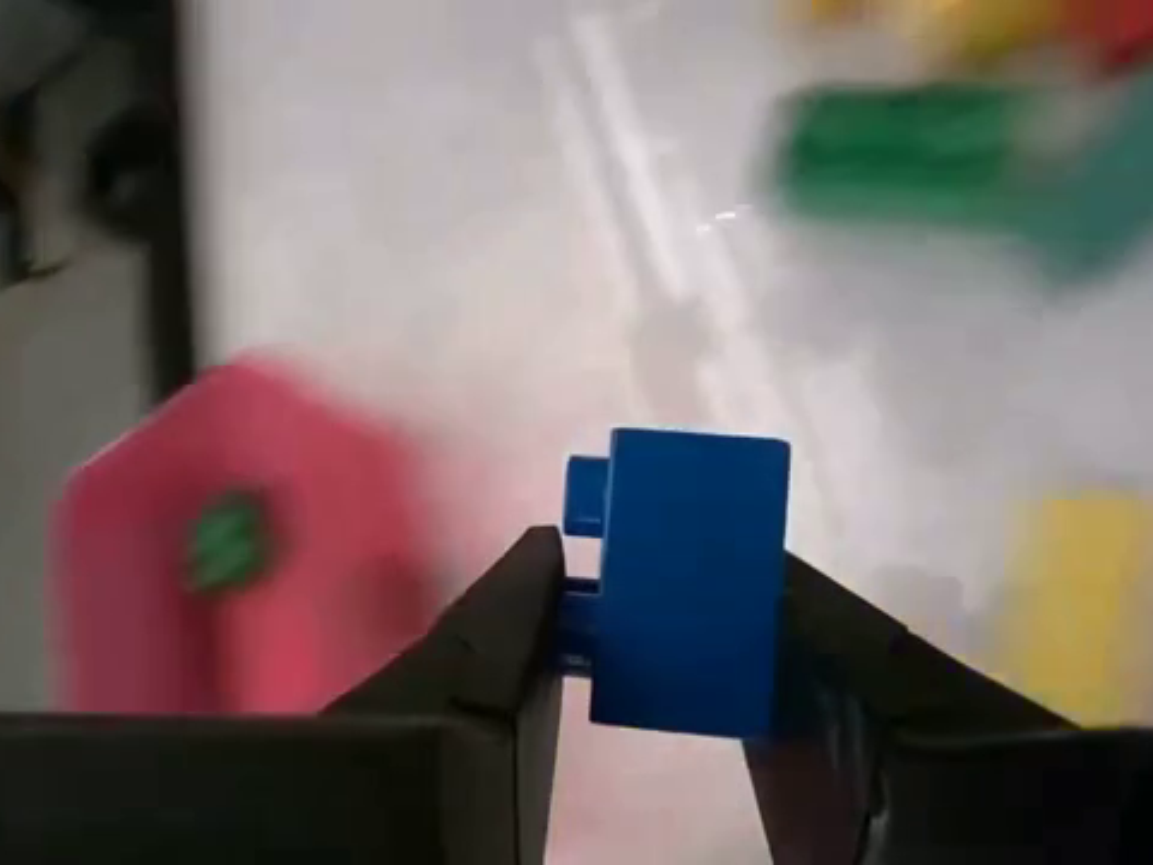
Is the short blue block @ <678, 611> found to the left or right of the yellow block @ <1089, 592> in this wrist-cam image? left
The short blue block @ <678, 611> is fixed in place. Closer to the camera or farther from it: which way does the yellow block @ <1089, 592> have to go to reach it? closer
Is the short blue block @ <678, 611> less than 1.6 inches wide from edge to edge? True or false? true
